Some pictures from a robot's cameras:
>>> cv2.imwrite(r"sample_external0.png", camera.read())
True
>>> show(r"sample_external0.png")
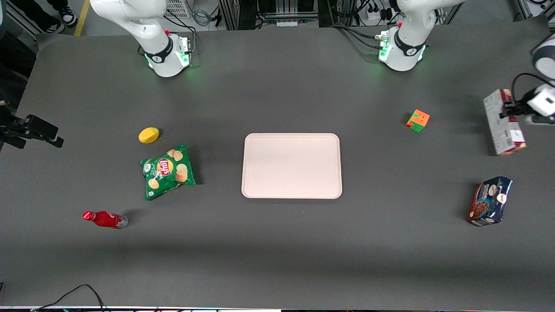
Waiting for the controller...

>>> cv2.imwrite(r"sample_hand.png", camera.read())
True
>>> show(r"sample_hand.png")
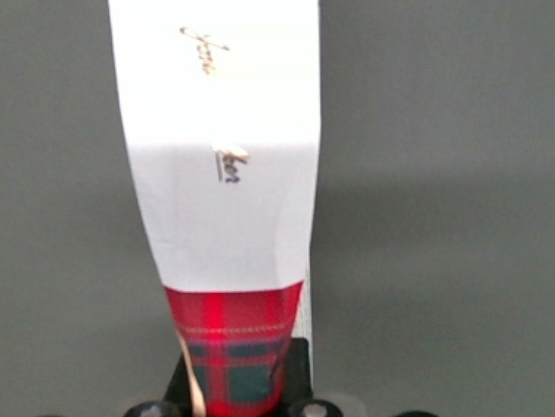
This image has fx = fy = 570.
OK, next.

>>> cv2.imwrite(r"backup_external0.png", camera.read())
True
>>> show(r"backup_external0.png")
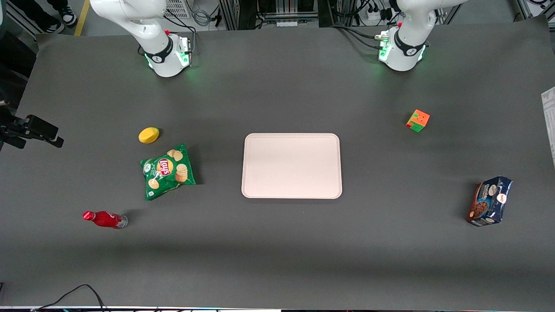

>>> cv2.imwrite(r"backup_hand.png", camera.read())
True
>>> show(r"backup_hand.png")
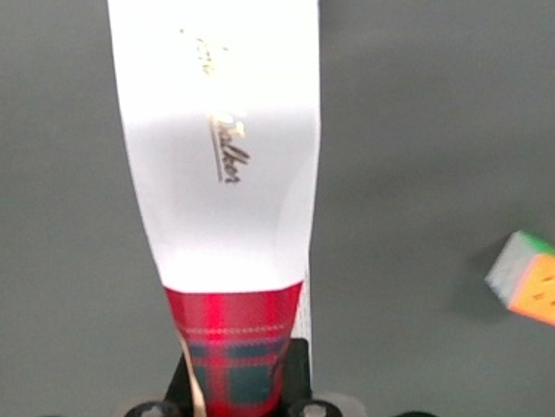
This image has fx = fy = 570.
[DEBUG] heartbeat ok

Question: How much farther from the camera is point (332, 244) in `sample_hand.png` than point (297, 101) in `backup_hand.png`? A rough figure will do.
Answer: 140 mm

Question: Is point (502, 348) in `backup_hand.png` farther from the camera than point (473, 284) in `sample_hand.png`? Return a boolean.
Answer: True

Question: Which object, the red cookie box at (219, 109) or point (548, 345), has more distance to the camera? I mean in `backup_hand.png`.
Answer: Point (548, 345)

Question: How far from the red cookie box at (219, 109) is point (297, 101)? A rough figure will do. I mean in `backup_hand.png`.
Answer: 15 mm

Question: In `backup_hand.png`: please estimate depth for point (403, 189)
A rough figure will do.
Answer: 520 mm

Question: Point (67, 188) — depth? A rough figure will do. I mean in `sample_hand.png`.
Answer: 242 mm

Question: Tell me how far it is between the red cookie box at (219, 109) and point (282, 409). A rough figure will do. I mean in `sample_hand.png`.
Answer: 65 mm

